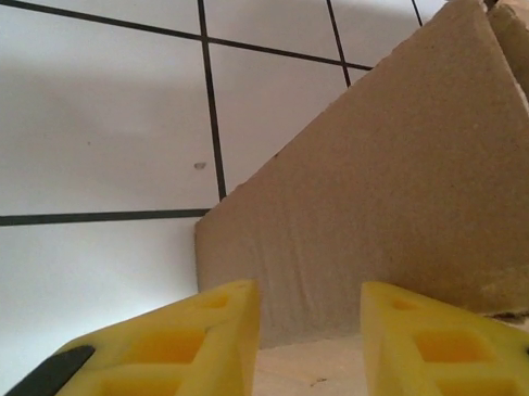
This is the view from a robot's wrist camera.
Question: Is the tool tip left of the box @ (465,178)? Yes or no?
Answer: yes

